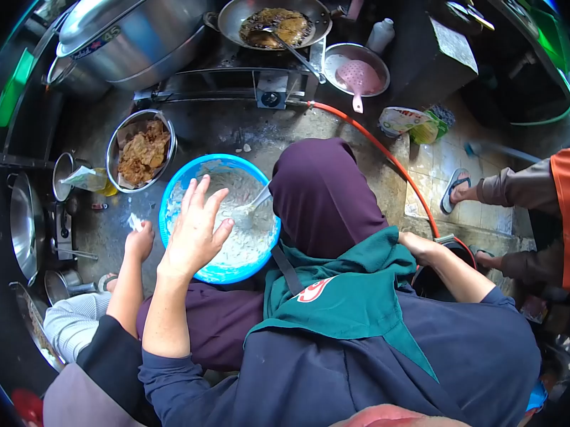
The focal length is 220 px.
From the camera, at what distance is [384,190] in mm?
732

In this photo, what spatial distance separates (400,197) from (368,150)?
0.699 ft

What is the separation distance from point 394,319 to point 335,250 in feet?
0.56

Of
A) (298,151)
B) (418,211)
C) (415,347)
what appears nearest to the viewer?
(415,347)

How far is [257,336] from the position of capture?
21.5 centimetres

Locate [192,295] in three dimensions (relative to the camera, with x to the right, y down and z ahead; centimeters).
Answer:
(-17.2, 15.0, 35.7)

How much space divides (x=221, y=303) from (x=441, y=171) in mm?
1046

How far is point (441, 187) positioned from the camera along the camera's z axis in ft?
2.73

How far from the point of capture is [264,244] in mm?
557

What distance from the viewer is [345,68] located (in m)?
0.65

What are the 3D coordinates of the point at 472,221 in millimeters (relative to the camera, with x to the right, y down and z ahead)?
(988, 32, 838)

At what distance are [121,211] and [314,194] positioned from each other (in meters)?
0.84

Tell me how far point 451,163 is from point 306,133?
2.483 ft

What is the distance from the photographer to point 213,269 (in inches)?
20.07

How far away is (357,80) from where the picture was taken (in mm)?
634

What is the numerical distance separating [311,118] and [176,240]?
2.070 ft

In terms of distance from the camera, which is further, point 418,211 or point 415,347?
point 418,211

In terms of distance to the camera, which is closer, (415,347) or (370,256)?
(415,347)

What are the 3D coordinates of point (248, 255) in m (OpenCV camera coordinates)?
(-0.095, 0.109, 0.552)

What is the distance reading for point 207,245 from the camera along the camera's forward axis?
0.960 ft

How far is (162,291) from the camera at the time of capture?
10.13 inches

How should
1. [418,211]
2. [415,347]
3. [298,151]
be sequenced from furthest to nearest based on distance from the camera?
[418,211] > [298,151] > [415,347]
